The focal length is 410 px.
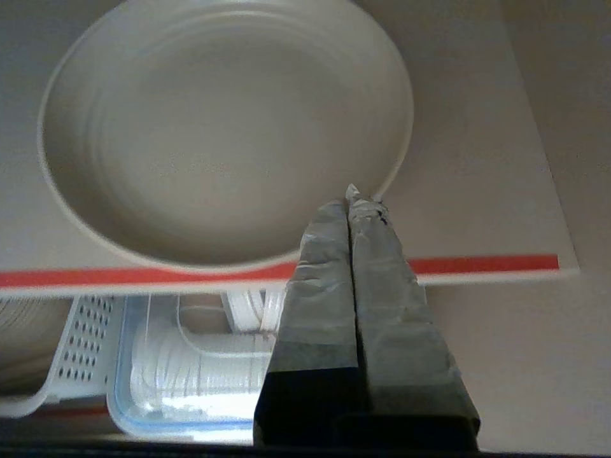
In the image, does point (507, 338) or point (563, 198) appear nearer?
point (563, 198)

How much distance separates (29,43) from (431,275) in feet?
1.018

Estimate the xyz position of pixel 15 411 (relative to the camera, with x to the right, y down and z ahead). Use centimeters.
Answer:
(-28.3, 17.9, 40.2)

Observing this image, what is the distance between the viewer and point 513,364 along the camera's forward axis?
0.910ft

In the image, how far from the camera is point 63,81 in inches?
9.39

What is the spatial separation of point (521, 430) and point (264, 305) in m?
0.245

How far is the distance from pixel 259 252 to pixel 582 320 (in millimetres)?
171

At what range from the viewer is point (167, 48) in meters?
0.276

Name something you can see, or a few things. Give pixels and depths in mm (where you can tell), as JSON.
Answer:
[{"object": "cream dish", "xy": [222, 134], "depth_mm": 257}, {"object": "clear plastic box", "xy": [184, 381]}, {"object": "red strip", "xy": [477, 263], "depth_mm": 217}]

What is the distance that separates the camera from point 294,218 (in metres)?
0.229

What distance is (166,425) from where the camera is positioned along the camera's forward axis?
1.219 ft

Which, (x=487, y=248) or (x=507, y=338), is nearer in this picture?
(x=487, y=248)

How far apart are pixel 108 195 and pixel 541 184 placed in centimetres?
24.5

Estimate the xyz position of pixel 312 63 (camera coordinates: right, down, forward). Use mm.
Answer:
(5, -112, 276)

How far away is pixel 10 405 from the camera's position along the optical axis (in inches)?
15.86

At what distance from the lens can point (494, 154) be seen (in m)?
0.243

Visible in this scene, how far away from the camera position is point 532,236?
0.221 m
